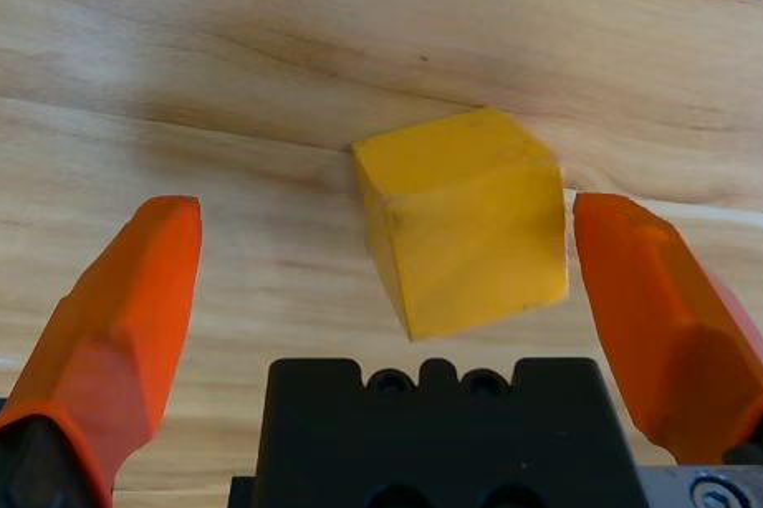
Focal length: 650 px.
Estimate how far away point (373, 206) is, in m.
0.15
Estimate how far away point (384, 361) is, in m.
0.20
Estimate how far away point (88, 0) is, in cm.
14.3
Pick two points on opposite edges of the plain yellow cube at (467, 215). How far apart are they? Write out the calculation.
True size ≈ 5.2 cm
Opposite edges: (442, 119), (494, 319)
Size in pixels = √((494 − 442)² + (319 − 119)²) = 207 px
